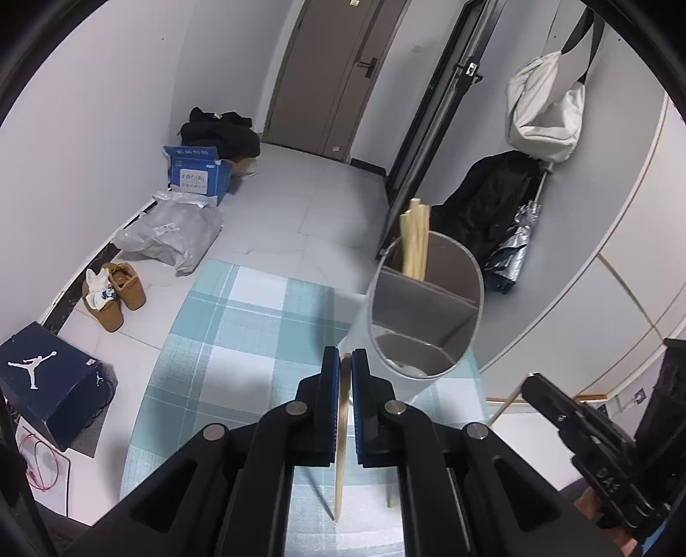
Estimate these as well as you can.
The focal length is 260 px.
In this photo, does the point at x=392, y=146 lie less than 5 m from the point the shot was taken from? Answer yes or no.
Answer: Yes
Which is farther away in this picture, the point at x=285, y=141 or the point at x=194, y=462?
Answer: The point at x=285, y=141
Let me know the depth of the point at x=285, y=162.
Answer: 1.89 m
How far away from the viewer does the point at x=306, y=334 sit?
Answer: 0.33 m
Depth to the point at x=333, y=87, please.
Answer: 1.81 m
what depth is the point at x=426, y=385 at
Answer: 0.23 m
